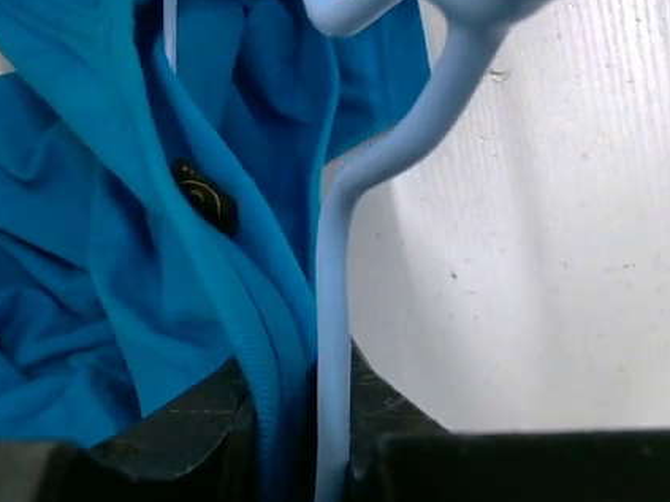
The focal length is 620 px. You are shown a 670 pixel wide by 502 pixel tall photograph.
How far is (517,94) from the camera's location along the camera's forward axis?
0.878 ft

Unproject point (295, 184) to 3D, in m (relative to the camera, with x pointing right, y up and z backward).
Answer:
(-0.016, 0.026, -0.244)

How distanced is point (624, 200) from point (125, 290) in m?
0.206

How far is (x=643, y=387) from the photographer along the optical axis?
26.8cm

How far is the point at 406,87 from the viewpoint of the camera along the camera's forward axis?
26.4 cm

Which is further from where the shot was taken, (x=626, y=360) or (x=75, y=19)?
(x=626, y=360)

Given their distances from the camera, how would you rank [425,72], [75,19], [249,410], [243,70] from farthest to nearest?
1. [425,72]
2. [243,70]
3. [75,19]
4. [249,410]

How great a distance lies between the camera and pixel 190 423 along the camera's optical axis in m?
0.085

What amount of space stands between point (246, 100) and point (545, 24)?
0.429 ft

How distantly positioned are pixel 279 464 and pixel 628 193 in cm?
22.0

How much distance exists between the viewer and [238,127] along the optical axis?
240 millimetres

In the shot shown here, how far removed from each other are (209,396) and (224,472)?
26 millimetres

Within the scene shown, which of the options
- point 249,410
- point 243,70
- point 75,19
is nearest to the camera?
point 249,410

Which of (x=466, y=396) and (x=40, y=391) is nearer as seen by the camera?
(x=40, y=391)

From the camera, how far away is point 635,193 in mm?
264

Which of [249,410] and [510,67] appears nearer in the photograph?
[249,410]

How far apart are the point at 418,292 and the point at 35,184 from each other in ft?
0.552

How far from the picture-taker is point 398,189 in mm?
276

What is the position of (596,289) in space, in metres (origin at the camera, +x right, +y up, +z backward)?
(0.113, -0.016, -0.268)

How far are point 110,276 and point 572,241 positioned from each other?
0.190 metres

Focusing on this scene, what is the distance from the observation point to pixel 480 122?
27.0 cm

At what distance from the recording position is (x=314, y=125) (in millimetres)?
247

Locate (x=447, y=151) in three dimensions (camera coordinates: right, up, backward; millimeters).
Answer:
(49, 43, -273)
